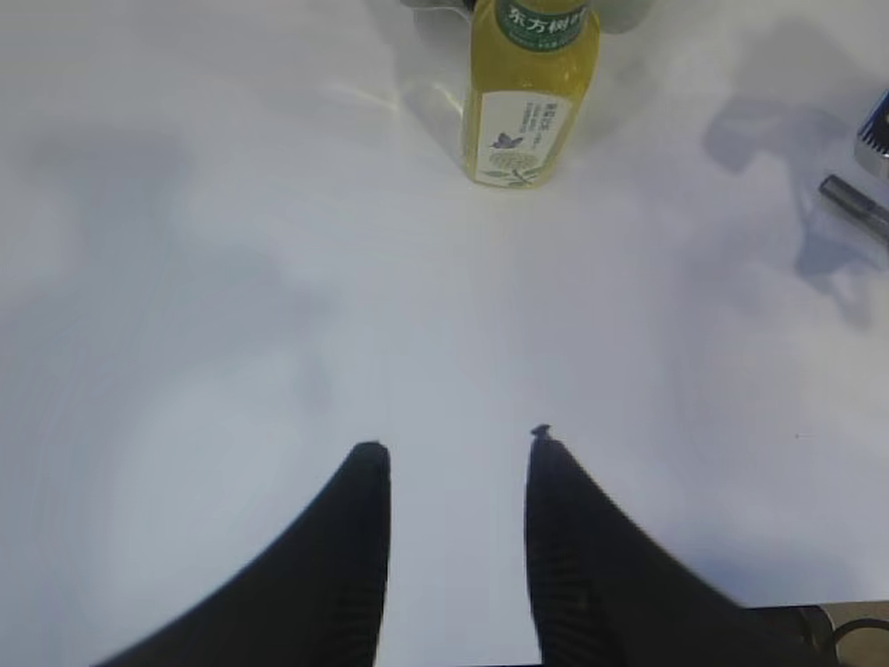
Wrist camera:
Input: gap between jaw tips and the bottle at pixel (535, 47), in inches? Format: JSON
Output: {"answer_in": 9.4}
